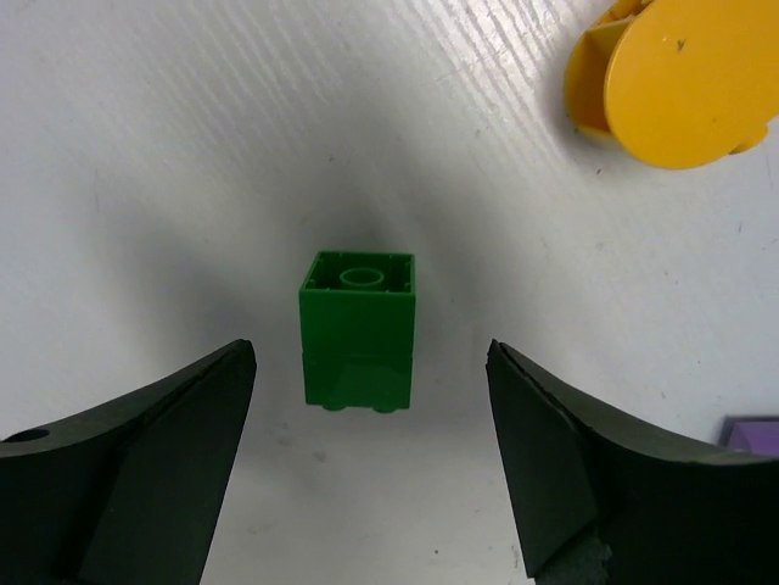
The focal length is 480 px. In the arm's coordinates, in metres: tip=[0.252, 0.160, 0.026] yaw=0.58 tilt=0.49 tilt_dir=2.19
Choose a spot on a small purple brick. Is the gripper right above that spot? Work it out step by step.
Small purple brick: at (756, 435)
Where the gripper would land: (369, 352)
Error right in the image ≈ 0.138 m
Error up in the image ≈ -0.036 m
Image right, in the arm's axes = (cos(yaw), sin(yaw)) = (cos(0.58), sin(0.58)) = (0.836, 0.548)
Image up, in the arm's axes = (-sin(yaw), cos(yaw)) = (-0.548, 0.836)
Move = error right * image right + error up * image up = 0.138 * (0.836, 0.548) + (-0.036) * (-0.548, 0.836) = (0.135, 0.046) m
Target = tip + move = (0.252, 0.160) + (0.135, 0.046) = (0.387, 0.206) m
Distance to move = sqrt(0.135^2 + 0.046^2) = 0.143 m
Lined up (within 0.02 m)? 0.143 >= 0.02, so no
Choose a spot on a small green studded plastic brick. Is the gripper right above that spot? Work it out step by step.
Small green studded plastic brick: at (358, 297)
Where the gripper would land: (369, 352)
Error right in the image ≈ -0.002 m
Error up in the image ≈ 0.024 m
Image right, in the arm's axes = (cos(yaw), sin(yaw)) = (cos(0.58), sin(0.58)) = (0.836, 0.548)
Image up, in the arm's axes = (-sin(yaw), cos(yaw)) = (-0.548, 0.836)
Move = error right * image right + error up * image up = -0.002 * (0.836, 0.548) + 0.024 * (-0.548, 0.836) = (-0.015, 0.019) m
Target = tip + move = (0.252, 0.160) + (-0.015, 0.019) = (0.237, 0.179) m
Distance to move = sqrt((-0.015)^2 + 0.019^2) = 0.024 m
Lined up (within 0.02 m)? 0.024 >= 0.02, so no
